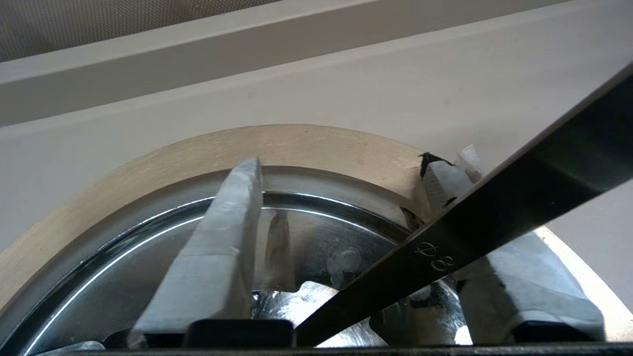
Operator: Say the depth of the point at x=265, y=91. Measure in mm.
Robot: 170mm
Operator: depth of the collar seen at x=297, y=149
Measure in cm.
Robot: 14.0cm
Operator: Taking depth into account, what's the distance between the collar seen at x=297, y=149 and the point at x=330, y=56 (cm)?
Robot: 6.7cm
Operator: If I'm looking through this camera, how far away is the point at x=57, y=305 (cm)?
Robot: 13.0cm
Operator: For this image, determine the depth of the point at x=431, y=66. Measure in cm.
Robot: 17.0cm
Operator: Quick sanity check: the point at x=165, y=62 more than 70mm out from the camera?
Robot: yes
